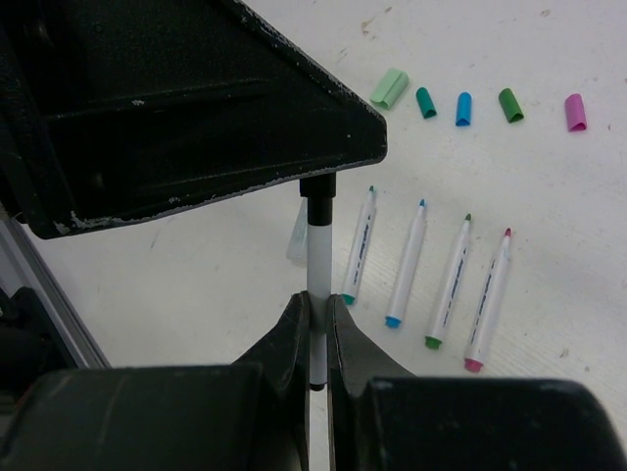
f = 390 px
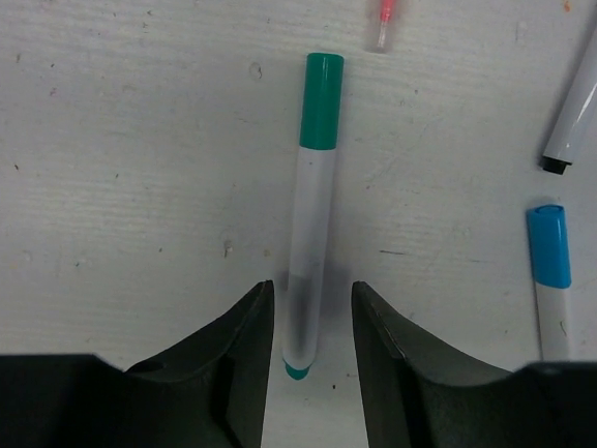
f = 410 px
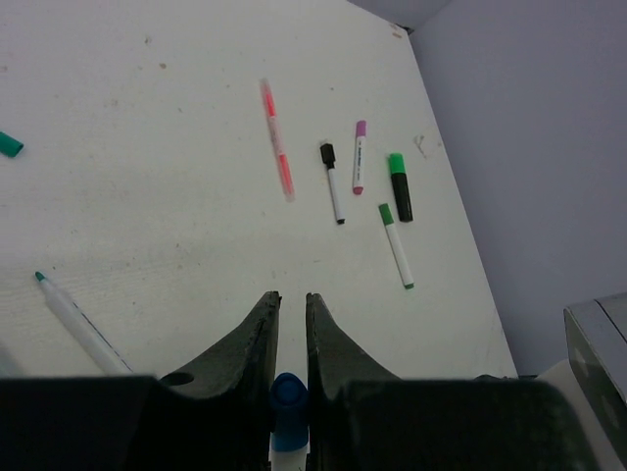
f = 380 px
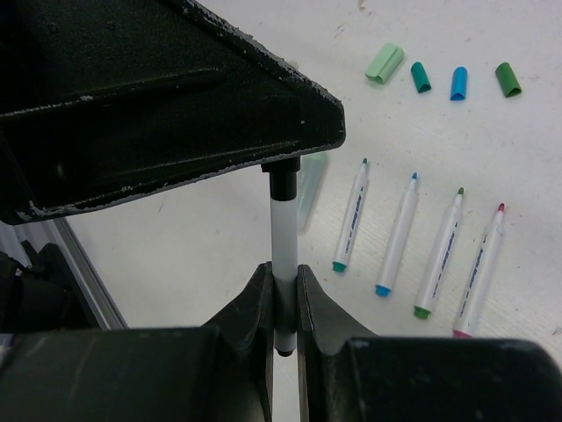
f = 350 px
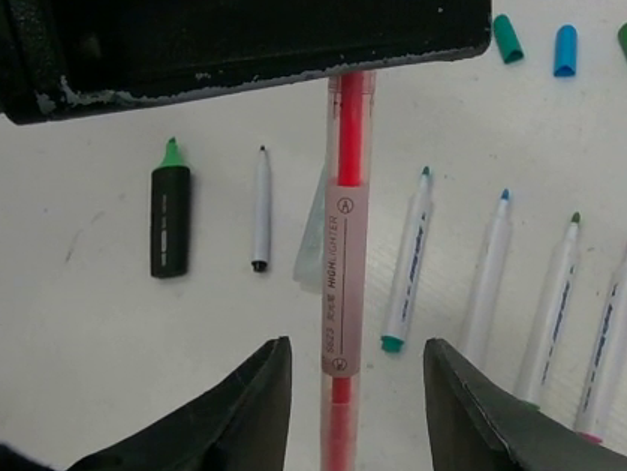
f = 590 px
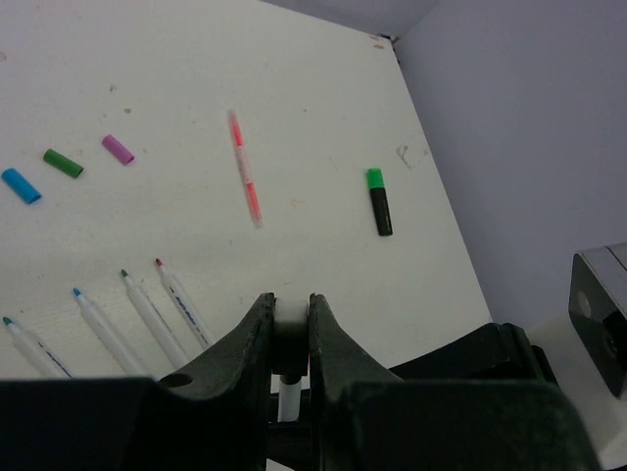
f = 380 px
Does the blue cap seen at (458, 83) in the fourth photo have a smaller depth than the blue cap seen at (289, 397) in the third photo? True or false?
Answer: false
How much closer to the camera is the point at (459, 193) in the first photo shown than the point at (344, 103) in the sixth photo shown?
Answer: 28.8 centimetres
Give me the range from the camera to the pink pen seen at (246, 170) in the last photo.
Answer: 45.8 centimetres
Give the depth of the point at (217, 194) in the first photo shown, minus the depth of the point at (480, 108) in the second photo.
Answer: -4.7 centimetres
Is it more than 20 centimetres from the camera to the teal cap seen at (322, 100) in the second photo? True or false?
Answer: false
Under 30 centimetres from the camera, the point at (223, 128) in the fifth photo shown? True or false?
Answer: false
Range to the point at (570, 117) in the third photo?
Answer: 62.7 centimetres
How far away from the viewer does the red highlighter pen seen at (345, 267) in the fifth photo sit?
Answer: 13.1 centimetres
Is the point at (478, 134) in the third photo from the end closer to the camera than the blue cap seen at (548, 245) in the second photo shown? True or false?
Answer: false
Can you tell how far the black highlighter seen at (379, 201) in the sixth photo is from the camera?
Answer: 57.6 centimetres
